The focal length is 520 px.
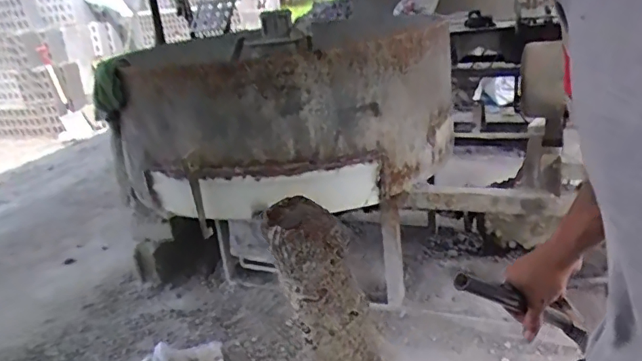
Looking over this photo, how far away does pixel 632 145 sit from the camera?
25.2cm

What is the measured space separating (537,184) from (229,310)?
1.223m

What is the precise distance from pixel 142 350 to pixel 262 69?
1.114 metres

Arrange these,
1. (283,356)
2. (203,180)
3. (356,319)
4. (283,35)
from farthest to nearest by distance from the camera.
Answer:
(283,35) → (283,356) → (203,180) → (356,319)

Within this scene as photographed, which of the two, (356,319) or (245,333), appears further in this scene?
(245,333)

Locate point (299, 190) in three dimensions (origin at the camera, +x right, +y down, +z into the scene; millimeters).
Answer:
(-66, 31, 1558)

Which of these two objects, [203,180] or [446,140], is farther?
[446,140]

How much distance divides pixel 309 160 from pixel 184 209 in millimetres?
481

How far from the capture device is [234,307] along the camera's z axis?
6.695 ft

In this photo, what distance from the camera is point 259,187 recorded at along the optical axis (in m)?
1.590

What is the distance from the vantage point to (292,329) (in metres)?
1.985

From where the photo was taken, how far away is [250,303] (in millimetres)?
2053

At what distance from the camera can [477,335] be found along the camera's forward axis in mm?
1766

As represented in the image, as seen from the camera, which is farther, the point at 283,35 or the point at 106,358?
the point at 283,35

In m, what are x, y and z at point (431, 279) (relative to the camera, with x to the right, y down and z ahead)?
(0.451, 0.406, 2.103)

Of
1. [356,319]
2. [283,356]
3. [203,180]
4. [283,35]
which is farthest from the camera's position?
[283,35]

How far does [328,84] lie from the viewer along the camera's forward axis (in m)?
1.520

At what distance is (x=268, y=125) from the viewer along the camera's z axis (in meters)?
1.539

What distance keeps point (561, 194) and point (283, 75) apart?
913 mm

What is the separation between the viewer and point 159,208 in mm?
1864

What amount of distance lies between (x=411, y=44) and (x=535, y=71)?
42.5 cm

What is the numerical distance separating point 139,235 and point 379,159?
111.5 cm

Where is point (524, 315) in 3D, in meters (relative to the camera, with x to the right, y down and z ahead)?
(0.262, 0.174, 0.663)
